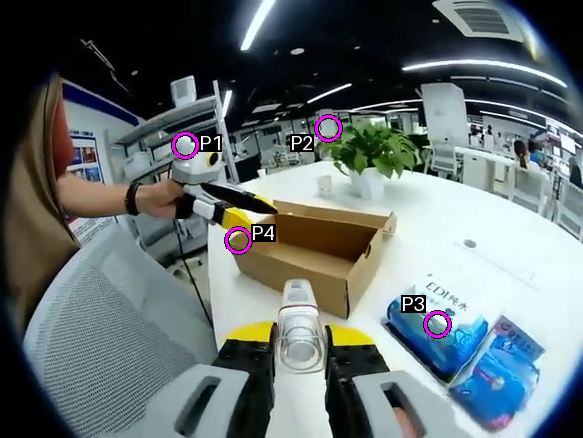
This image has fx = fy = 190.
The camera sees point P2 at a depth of 5328 mm.
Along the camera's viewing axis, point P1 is 219 mm out.
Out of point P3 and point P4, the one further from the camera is point P4.
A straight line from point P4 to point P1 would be 255 mm long.
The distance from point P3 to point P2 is 6239 mm.
